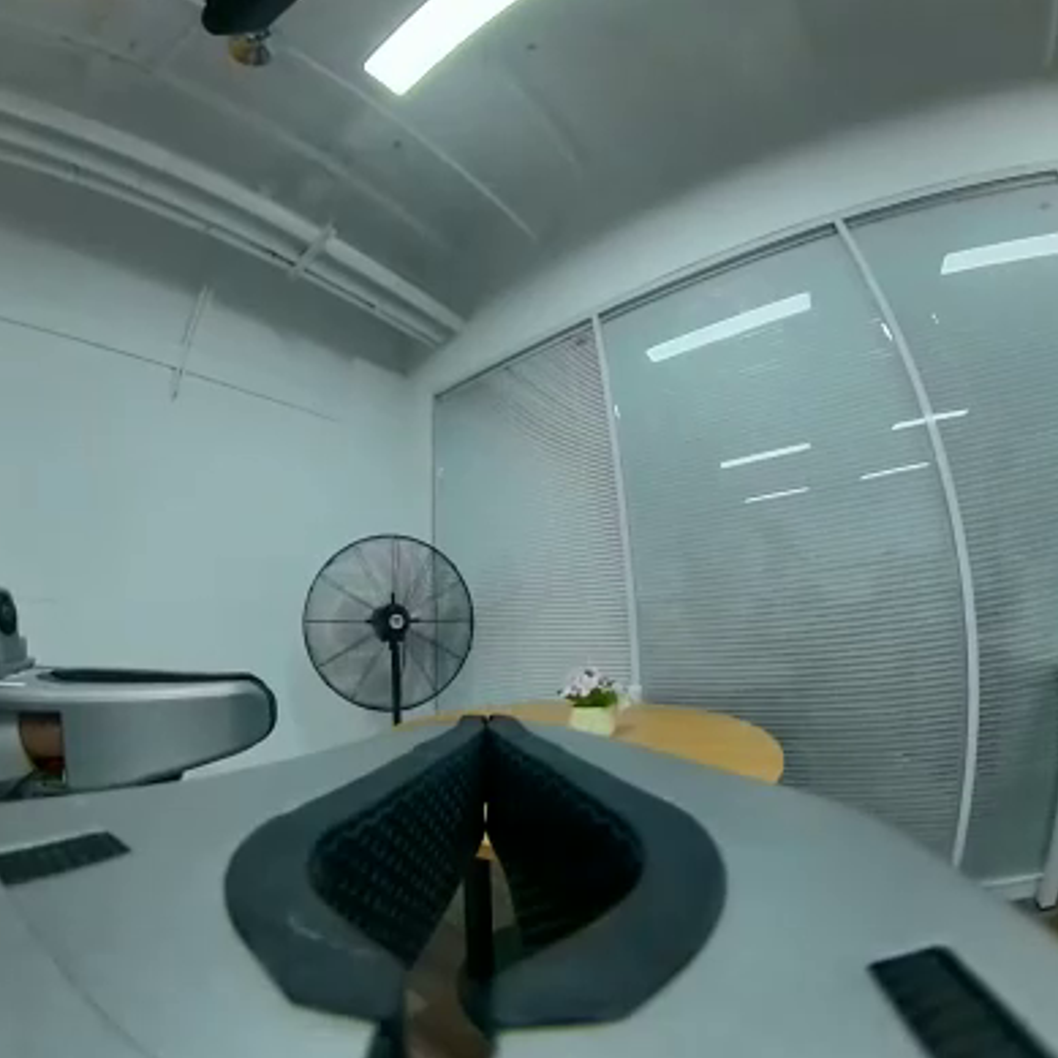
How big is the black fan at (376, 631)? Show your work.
Real size ~ 75.1 cm
Opposite edges: (318, 672), (459, 574)
Size in pixels = sqrt((459 - 318)**2 + (672 - 574)**2) = 172 px
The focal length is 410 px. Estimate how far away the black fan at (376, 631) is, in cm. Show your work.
Depth = focal length * real size / size in pixels = 410 * 75.1 / 172 = 179.0 cm
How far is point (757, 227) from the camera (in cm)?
131.4
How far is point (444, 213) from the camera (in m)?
2.40
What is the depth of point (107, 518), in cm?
130.2
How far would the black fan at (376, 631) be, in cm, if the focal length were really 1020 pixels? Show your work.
Depth = focal length * real size / size in pixels = 1020 * 75.1 / 172 = 445.4 cm
